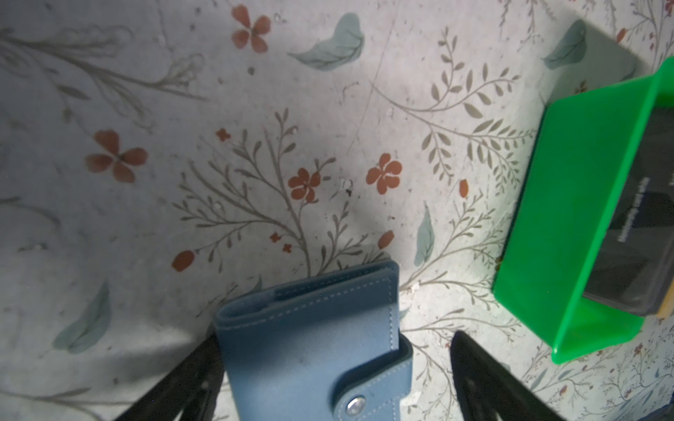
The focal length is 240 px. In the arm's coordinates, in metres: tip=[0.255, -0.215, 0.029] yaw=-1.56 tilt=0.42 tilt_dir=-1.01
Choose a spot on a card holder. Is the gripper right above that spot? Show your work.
Card holder: at (310, 346)
Going straight down, the gripper lands at: (332, 341)
Error right in the picture ≈ -0.009 m
Error up in the picture ≈ 0.000 m
Picture right, in the arm's axes = (cos(yaw), sin(yaw)) = (cos(-1.56), sin(-1.56)) = (0.011, -1.000)
Picture up, in the arm's axes = (-sin(yaw), cos(yaw)) = (1.000, 0.011)
Move = error right × picture right + error up × picture up = -0.009 × (0.011, -1.000) + 0.000 × (1.000, 0.011) = (0.000, 0.009) m
Target = tip + move = (0.255, -0.215) + (0.000, 0.009) = (0.255, -0.206) m
Length of the move = √(0.000² + 0.009²) = 0.009 m
Lined up (within 0.02 m)? 0.009 < 0.02, so yes
